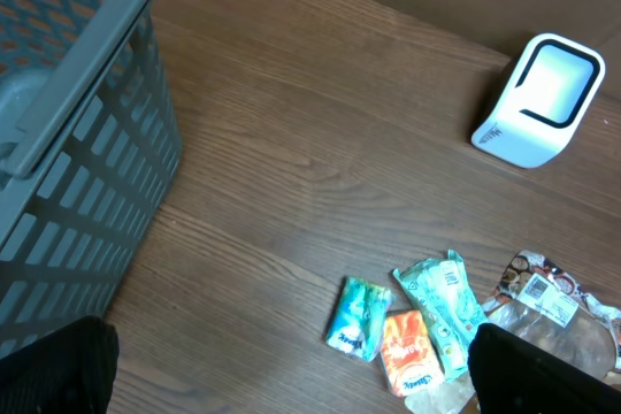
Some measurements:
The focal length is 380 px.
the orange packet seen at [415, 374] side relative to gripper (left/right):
right
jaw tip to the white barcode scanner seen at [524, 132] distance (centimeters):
42.7
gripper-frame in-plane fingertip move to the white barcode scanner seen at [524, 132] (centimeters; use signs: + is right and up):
(26.1, -3.3)
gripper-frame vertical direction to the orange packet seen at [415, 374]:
down
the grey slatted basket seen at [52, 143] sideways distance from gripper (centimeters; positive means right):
-10.4
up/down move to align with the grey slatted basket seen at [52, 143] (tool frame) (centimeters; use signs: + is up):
2.6
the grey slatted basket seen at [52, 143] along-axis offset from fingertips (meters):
0.088
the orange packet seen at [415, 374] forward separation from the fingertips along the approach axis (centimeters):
19.0
